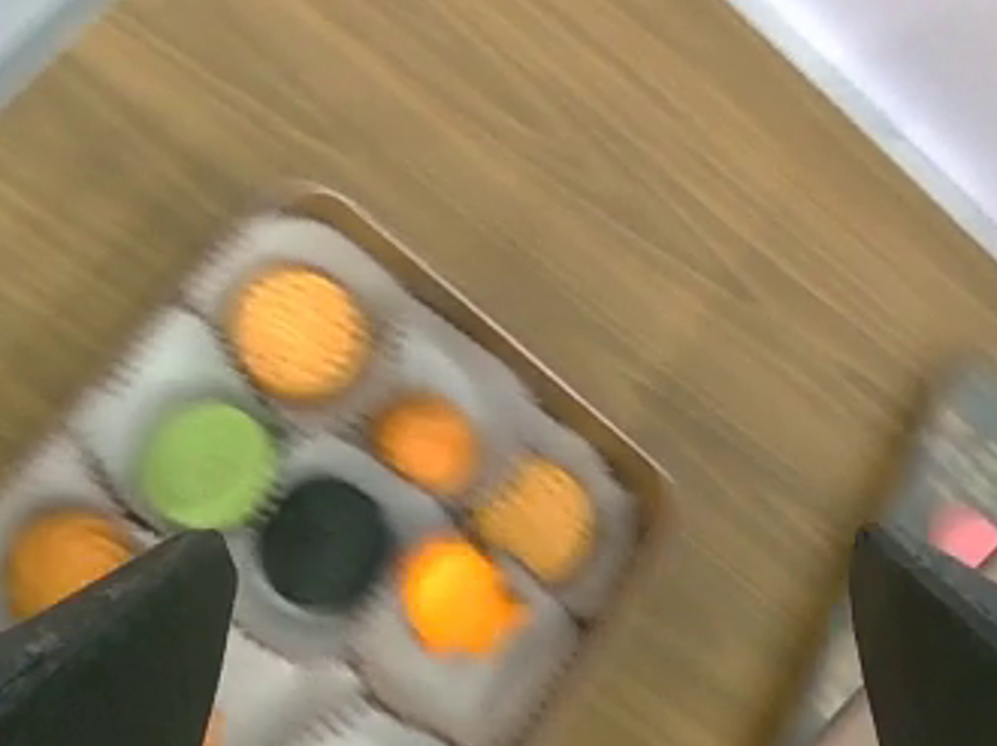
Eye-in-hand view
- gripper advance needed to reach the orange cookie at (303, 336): 8.6 in
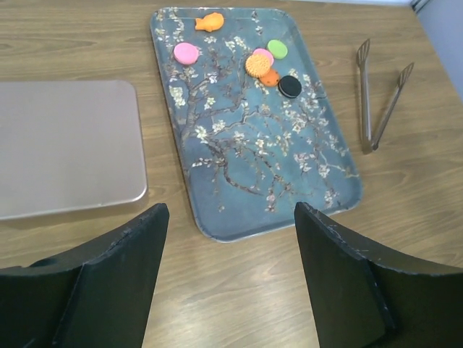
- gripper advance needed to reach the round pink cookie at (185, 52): 16.6 in
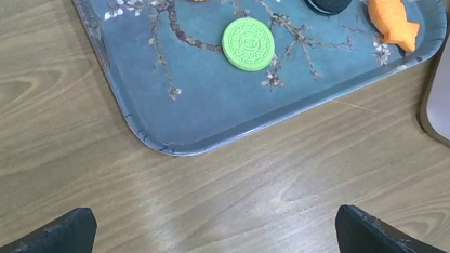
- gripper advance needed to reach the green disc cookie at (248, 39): 8.7 in
